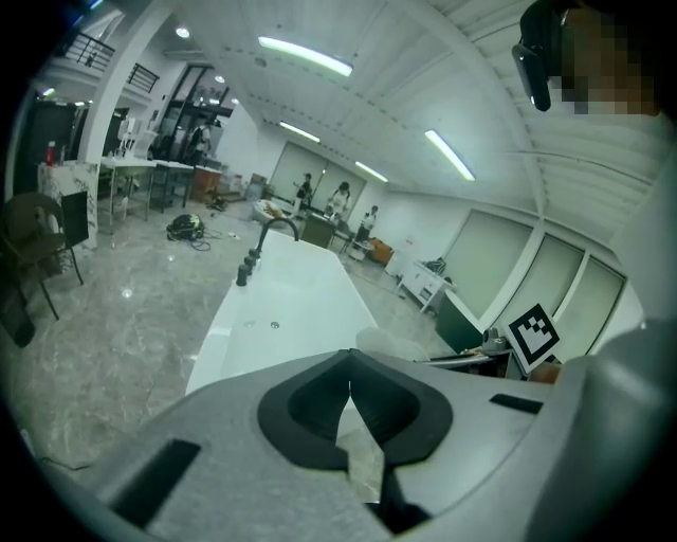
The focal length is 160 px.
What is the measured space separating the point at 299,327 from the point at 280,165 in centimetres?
618.3

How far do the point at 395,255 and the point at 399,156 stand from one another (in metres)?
2.727

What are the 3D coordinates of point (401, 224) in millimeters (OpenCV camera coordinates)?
(1974, -1548, 5233)

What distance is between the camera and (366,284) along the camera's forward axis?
10.056 feet

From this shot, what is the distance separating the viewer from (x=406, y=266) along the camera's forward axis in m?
4.552

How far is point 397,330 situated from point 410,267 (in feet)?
6.987

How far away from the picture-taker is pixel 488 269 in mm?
2580

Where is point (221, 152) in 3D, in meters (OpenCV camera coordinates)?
(-4.354, -4.165, 4.097)

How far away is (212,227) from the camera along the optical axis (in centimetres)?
209.0

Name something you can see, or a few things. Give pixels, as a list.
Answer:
- floor (96, 348)

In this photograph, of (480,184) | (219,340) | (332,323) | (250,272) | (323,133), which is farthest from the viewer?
(323,133)

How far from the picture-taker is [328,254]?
1665 millimetres

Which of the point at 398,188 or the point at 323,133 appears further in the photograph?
the point at 398,188

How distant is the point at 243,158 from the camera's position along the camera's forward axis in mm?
4483

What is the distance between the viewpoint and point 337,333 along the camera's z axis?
1.027m

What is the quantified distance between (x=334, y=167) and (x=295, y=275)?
19.131 feet

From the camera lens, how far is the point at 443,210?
3865 mm

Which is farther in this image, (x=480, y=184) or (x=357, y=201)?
(x=357, y=201)
